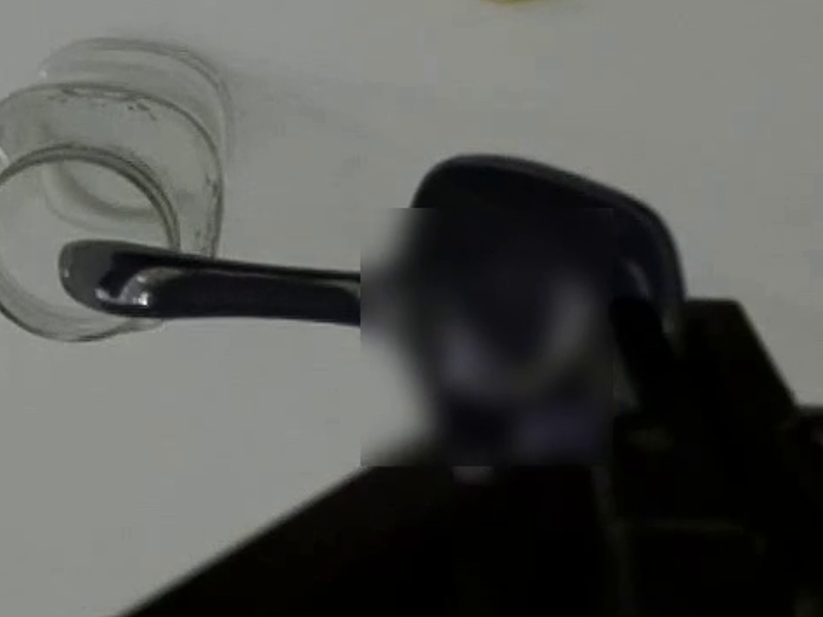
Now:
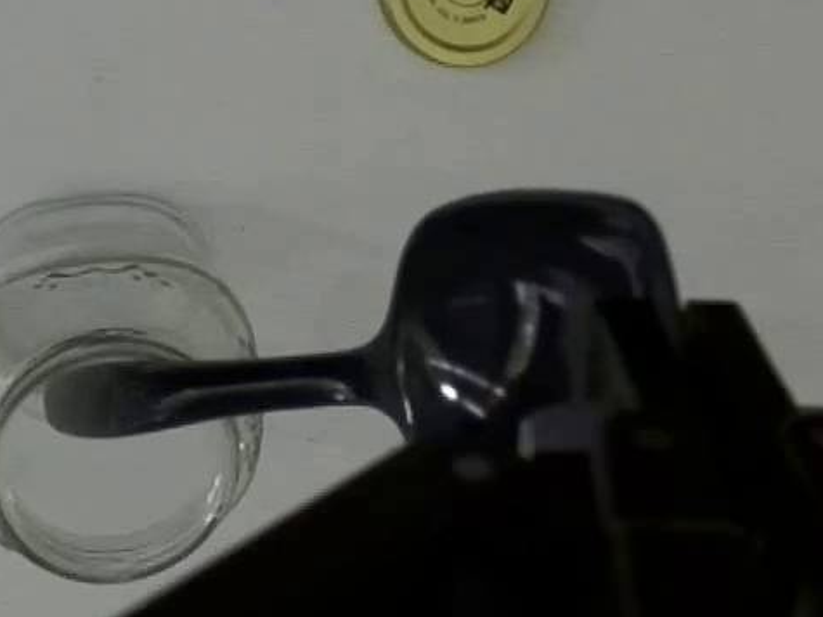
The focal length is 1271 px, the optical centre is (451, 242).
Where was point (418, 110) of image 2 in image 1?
[443, 29]
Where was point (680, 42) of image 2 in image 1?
[697, 16]
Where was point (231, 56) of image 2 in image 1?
out of view
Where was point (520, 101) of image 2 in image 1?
[537, 40]
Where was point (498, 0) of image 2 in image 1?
out of view
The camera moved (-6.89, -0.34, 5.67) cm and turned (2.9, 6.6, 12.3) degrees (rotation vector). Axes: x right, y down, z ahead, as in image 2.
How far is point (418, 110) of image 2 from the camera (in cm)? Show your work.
Match in image 1: (443, 29)
Lens distortion: small
With the camera's turn undone = (443, 29) rotated by (-2.9, -6.6, -12.3) degrees = (259, 115)
Parallax in x = 259 - 418 = -159 px
Pixels from centre = 259 - 451 = -192 px
Depth = (focal length * move right - pixels from centre * move ahead) / parallax = (1271 * (-6.89) - (-192) * 5.67) / (-159) = (-8757.19 - (-1088.64)) / (-159) = -7668.55 / (-159) = 48.2 cm
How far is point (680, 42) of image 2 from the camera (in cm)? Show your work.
Match in image 1: (697, 16)
Lens distortion: small
With the camera's turn undone = (697, 16) rotated by (-2.9, -6.6, -12.3) degrees = (502, 53)
Parallax in x = 502 - 680 = -178 px
Pixels from centre = 502 - 451 = 51 px
Depth = (focal length * move right - pixels from centre * move ahead) / parallax = (1271 * (-6.89) - 51 * 5.67) / (-178) = (-8757.19 - 289.17) / (-178) = -9046.36 / (-178) = 50.8 cm
